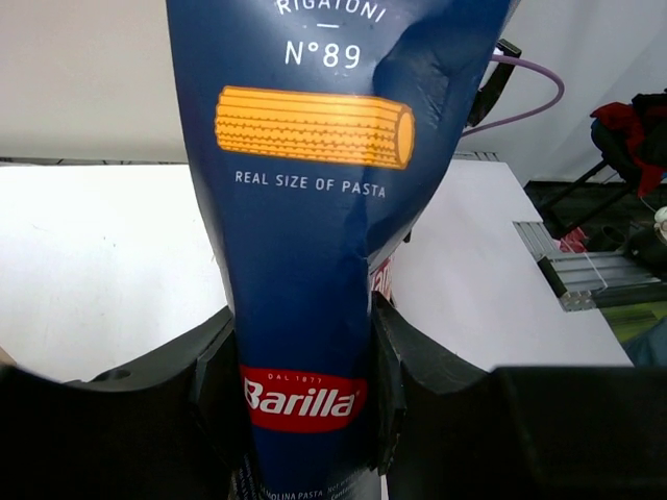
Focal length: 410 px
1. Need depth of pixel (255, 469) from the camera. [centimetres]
12.4 centimetres
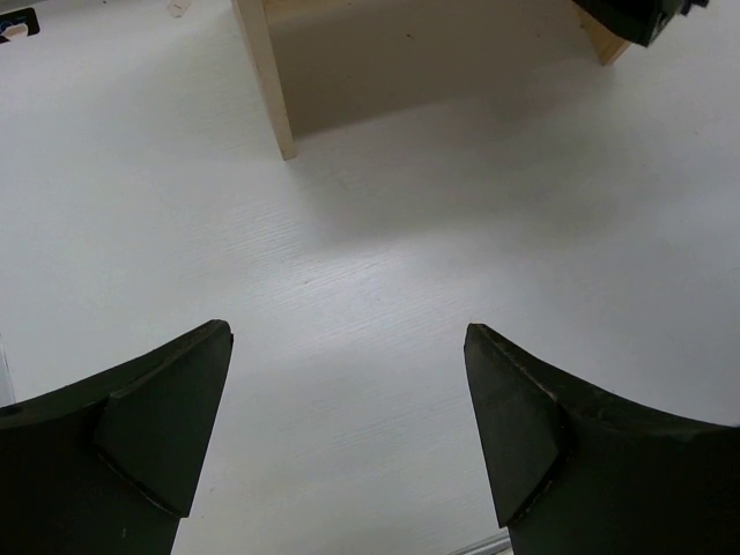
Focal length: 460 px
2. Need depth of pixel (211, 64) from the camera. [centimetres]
49.9 centimetres
